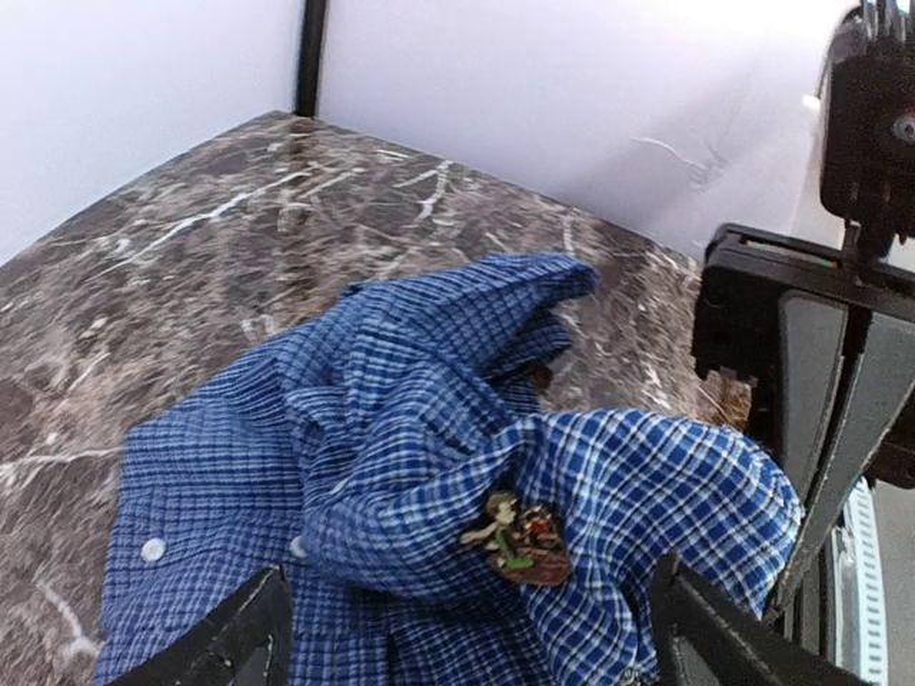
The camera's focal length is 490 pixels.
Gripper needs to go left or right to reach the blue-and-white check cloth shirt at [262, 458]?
left

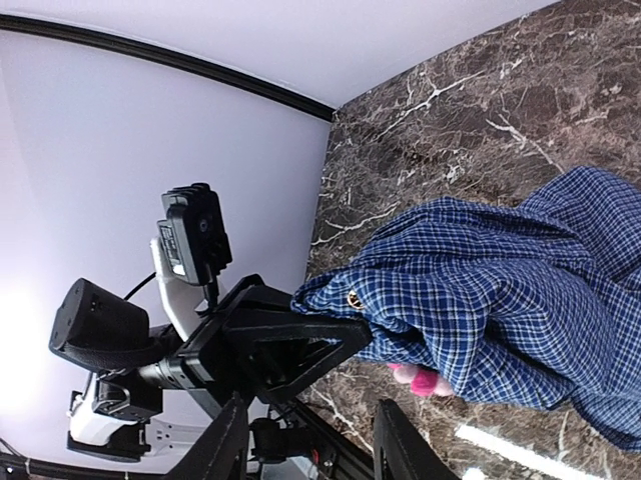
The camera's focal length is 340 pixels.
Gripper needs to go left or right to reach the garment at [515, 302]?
right

